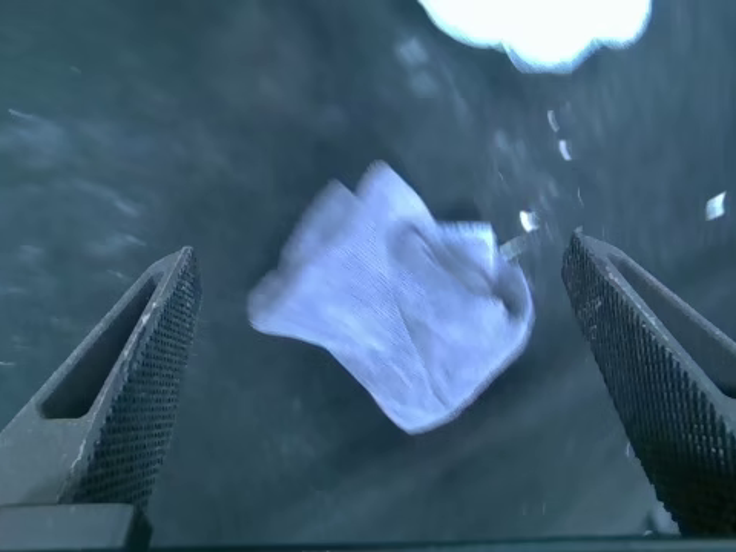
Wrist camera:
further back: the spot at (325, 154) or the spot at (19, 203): the spot at (325, 154)
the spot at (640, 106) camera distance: 0.298 m
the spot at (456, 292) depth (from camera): 0.220 m
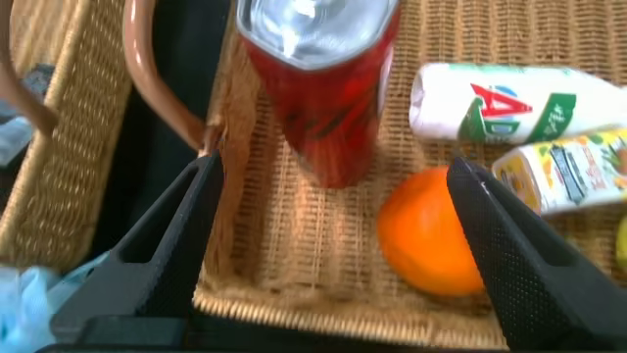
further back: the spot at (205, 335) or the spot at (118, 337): the spot at (205, 335)
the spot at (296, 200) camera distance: 0.238 m
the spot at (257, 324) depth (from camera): 0.217 m
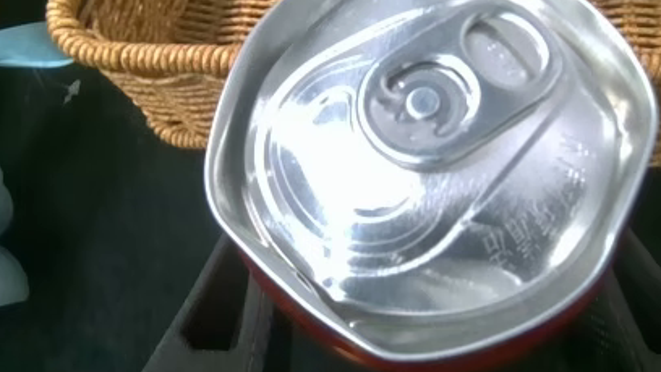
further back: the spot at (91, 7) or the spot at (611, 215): the spot at (91, 7)
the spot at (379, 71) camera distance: 0.091 m
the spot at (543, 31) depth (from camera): 0.089 m
